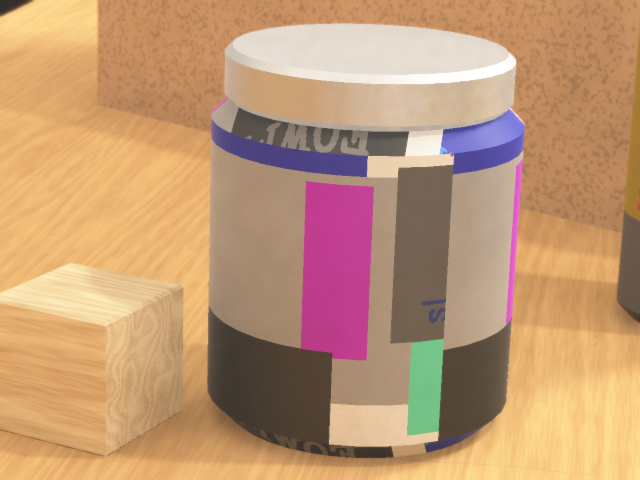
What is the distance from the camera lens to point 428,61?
47.4cm

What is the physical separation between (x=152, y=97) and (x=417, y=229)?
428 mm

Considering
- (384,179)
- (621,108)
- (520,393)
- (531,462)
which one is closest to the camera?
(384,179)

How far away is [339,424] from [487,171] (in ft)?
0.256

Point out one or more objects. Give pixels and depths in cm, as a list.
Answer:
- block (90, 357): 47.3 cm

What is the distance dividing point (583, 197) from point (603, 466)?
9.64 inches

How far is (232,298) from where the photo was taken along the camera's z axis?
1.594 ft

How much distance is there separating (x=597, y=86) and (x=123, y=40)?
273 millimetres

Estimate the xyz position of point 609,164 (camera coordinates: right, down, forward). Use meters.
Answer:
(0.114, -0.030, 0.704)

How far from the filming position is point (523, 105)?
726 mm

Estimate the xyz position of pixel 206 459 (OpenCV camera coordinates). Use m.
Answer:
(-0.031, 0.059, 0.481)

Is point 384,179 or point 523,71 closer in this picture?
point 384,179

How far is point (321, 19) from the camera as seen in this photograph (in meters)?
0.789

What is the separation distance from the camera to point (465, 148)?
1.520 feet

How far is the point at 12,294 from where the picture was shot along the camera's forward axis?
0.488 m

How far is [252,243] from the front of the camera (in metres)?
0.475

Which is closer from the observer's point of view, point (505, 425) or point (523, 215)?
point (505, 425)

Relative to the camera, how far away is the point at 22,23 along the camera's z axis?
1.118 metres
